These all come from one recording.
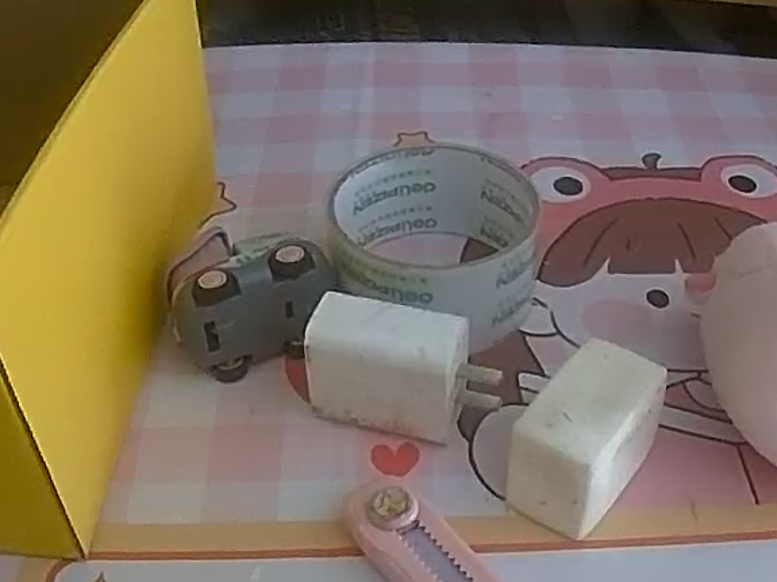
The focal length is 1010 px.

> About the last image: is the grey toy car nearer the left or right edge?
left
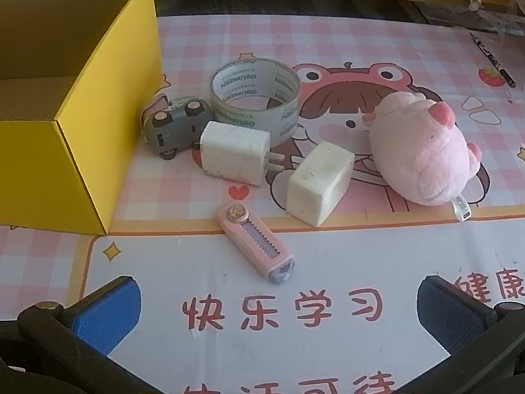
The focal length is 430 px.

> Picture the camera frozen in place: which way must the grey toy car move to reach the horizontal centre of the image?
right
